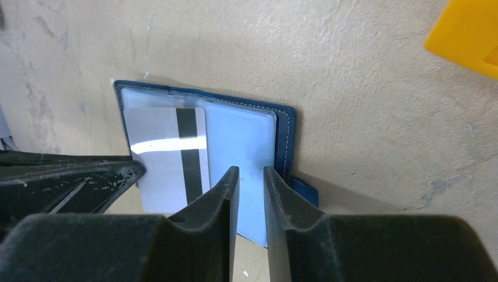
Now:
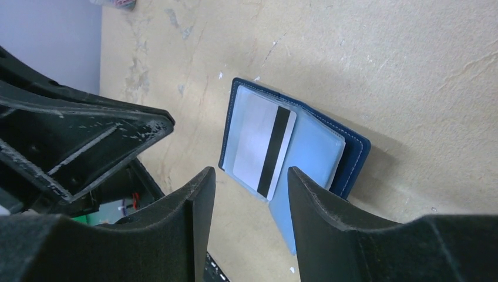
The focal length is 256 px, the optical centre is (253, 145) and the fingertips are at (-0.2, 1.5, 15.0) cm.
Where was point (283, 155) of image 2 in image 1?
[206, 154]
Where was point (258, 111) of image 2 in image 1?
[154, 113]
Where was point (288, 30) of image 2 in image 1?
[156, 9]
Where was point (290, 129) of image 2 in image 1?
[202, 122]
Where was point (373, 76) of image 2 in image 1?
[253, 38]
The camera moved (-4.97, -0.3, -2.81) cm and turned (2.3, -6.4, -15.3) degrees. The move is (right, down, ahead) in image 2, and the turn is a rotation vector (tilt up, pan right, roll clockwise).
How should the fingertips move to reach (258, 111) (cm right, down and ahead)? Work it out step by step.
In image 1: (154, 113)
Lens distortion: small
Without the rotation = (154, 113) rotated by (-2.3, 6.4, 15.3) degrees = (196, 104)
Parallax in x = 196 - 258 = -62 px
Pixels from centre = 196 - 253 = -57 px
Depth = (focal length * move right - pixels from centre * move ahead) / parallax = (256 * (-4.97) - (-57) * (-2.81)) / (-62) = (-1272.32 - 160.17) / (-62) = -1432.49 / (-62) = 23.1 cm
Right of the camera = (x - centre x) * depth / focal length = (258 - 253) * 23.1 / 256 = 0.5 cm
Down from the camera = (y - centre y) * depth / focal length = (111 - 145) * 23.1 / 256 = -3.1 cm
From the fingertips = (right, down, depth) - fingertips = (0.5, -3.1, 23.1) - (-0.2, 1.5, 15.0) = (0.7, -4.6, 8.1) cm
Would closing now pinch that exact spot? no
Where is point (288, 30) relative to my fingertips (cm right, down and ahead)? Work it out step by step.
In image 1: (156, 9)
Lens distortion: small
Without the rotation = (156, 9) rotated by (-2.3, 6.4, 15.3) degrees = (224, 9)
Parallax in x = 224 - 288 = -64 px
Pixels from centre = 224 - 253 = -29 px
Depth = (focal length * move right - pixels from centre * move ahead) / parallax = (256 * (-4.97) - (-29) * (-2.81)) / (-64) = (-1272.32 - 81.49) / (-64) = -1353.81 / (-64) = 21.2 cm
Right of the camera = (x - centre x) * depth / focal length = (288 - 253) * 21.2 / 256 = 2.9 cm
Down from the camera = (y - centre y) * depth / focal length = (30 - 145) * 21.2 / 256 = -9.5 cm
From the fingertips = (right, down, depth) - fingertips = (2.9, -9.5, 21.2) - (-0.2, 1.5, 15.0) = (3.1, -11.0, 6.2) cm
Would closing now pinch that exact spot? no
